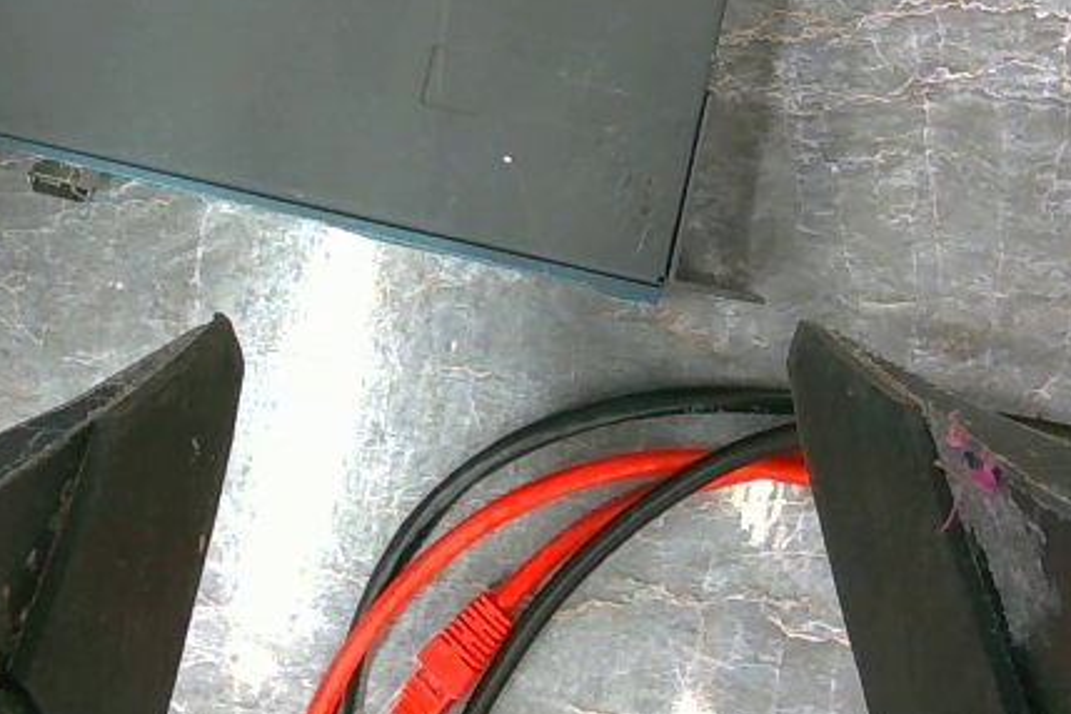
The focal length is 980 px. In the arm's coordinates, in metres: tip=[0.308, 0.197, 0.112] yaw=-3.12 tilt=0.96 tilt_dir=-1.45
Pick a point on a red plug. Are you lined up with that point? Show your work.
Red plug: at (438, 675)
Going straight down, the gripper lands at: (574, 330)
Offset right in the image ≈ -0.033 m
Offset up in the image ≈ -0.080 m
Image right, in the arm's axes = (cos(yaw), sin(yaw)) = (cos(-3.12), sin(-3.12)) = (-1.000, -0.022)
Image up, in the arm's axes = (-sin(yaw), cos(yaw)) = (0.022, -1.000)
Move = offset right * image right + offset up * image up = -0.033 * (-1.000, -0.022) + (-0.080) * (0.022, -1.000) = (0.031, 0.081) m
Target = tip + move = (0.308, 0.197) + (0.031, 0.081) = (0.339, 0.278) m
Length of the move = sqrt(0.031^2 + 0.081^2) = 0.087 m
Lined up (within 0.02 m)? 0.087 >= 0.02, so no
